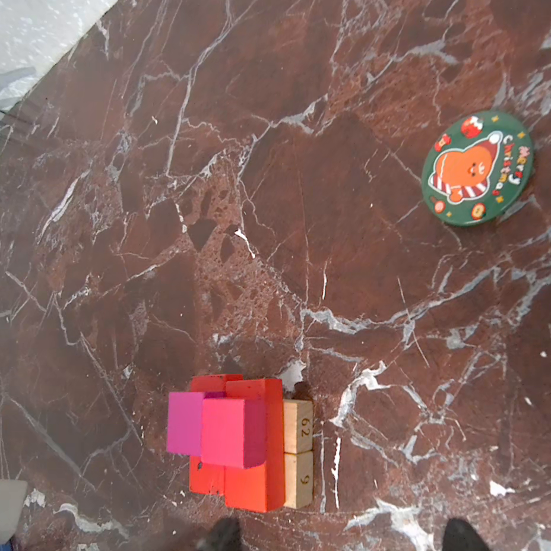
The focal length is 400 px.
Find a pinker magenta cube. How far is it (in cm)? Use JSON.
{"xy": [234, 434], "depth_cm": 19.1}
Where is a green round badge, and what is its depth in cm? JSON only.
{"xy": [479, 160], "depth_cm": 17.7}
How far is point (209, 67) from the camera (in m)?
0.313
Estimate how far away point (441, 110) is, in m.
0.199
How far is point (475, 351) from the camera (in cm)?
17.7
